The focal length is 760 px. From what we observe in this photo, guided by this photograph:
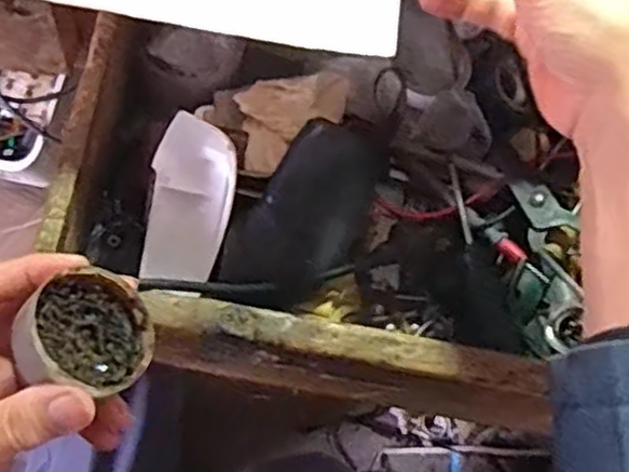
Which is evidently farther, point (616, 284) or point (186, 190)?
point (186, 190)

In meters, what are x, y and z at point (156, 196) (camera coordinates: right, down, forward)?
(-0.103, -0.026, 0.473)

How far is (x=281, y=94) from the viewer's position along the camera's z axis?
51.5 cm

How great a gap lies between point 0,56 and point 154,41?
157mm

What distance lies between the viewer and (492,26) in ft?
1.313

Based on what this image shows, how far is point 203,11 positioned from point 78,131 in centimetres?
12.1

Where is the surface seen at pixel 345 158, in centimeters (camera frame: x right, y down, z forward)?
(1.6, -4.9, 48.9)

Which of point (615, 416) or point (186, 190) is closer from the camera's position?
point (615, 416)

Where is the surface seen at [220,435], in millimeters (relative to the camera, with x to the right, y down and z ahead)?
(-147, 298, 1128)

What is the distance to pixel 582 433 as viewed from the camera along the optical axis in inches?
12.96

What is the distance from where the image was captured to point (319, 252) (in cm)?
49.2

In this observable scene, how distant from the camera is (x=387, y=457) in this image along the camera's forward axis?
3.659ft

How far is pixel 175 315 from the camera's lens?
40.9 centimetres

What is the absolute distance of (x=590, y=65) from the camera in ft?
1.063

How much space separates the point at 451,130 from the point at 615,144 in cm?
22.6

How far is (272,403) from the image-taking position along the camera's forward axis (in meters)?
1.140

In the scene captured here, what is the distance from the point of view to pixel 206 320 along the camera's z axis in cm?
41.0

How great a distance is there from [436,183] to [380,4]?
19.4cm

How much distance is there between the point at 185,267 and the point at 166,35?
15.6cm

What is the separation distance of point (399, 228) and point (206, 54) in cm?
17.7
